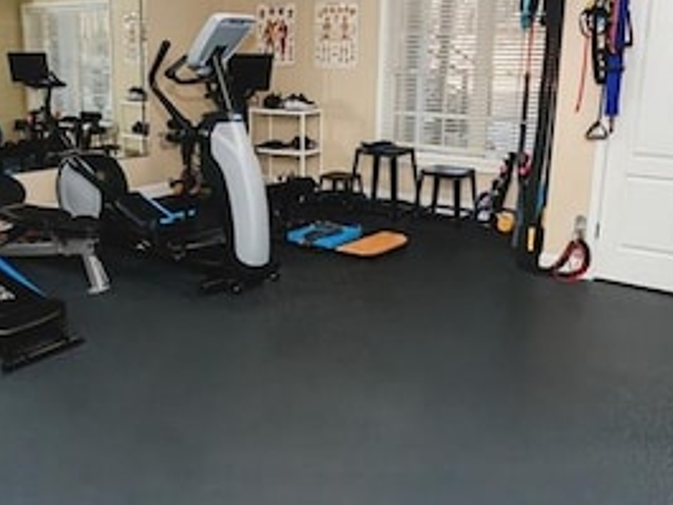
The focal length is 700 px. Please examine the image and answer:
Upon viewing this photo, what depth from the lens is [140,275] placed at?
4.88 meters

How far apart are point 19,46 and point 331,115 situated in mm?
3163

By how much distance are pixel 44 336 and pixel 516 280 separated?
314 centimetres

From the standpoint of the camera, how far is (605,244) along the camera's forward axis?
507 centimetres

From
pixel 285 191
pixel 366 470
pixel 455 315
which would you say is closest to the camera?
pixel 366 470

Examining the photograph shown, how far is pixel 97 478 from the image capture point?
2.61 metres

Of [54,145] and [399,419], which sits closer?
[399,419]

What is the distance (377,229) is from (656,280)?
7.18ft

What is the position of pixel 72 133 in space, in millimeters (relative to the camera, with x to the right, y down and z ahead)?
(-2609, -1178, 6557)

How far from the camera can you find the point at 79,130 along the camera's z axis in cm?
655

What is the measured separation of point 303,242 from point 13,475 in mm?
3379

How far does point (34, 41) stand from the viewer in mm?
6328

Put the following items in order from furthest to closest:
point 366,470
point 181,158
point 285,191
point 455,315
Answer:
point 181,158, point 285,191, point 455,315, point 366,470

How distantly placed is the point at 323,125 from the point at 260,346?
13.0ft

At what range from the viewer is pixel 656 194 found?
4.84 m

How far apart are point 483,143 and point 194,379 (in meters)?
4.07

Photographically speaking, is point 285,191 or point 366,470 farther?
point 285,191

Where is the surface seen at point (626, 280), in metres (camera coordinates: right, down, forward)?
(1.90, 0.16, 5.08)

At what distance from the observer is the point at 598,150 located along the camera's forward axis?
4939mm

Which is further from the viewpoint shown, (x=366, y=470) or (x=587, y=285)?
(x=587, y=285)

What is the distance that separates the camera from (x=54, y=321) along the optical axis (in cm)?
365

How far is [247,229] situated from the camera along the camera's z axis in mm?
4558

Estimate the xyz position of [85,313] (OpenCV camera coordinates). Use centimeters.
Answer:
(-153, 36, 413)
